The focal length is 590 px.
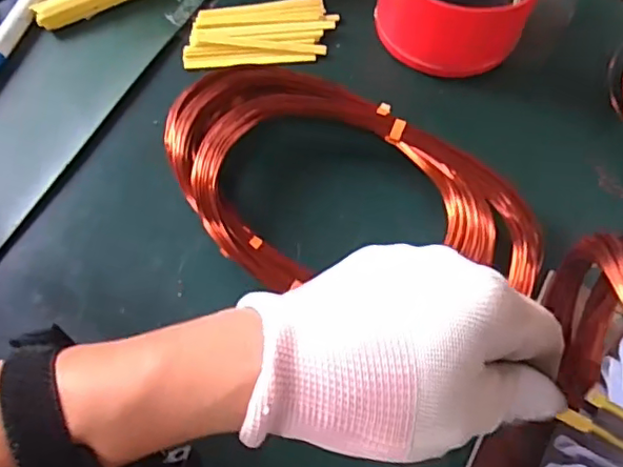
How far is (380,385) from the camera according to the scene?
21.7cm

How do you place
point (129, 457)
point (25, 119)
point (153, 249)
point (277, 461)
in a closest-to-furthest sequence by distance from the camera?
point (129, 457), point (277, 461), point (153, 249), point (25, 119)

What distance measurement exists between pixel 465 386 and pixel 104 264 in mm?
232

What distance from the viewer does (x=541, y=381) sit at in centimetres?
26.0

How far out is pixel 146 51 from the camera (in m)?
0.425

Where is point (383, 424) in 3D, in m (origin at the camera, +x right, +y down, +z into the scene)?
(0.024, 0.067, 0.220)

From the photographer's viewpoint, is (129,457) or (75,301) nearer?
(129,457)

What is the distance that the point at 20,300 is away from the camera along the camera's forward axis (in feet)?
1.159

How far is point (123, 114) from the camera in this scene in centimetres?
40.8

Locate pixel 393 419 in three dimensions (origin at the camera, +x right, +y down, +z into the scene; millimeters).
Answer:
(27, 64, 219)

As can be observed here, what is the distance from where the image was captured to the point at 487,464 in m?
0.311

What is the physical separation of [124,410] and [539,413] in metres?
0.164

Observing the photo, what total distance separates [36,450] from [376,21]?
0.366 metres

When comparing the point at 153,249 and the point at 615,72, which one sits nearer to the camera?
the point at 153,249

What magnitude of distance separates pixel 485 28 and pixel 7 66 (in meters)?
0.343

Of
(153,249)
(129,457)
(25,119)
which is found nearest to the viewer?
(129,457)

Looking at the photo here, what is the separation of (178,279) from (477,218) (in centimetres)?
18.4

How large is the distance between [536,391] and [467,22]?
9.66 inches

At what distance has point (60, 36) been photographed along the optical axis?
43.2 cm

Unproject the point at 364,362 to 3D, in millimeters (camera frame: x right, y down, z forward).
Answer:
(17, 44, 216)

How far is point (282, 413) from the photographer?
21.2 cm

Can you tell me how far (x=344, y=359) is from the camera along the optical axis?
0.216 m
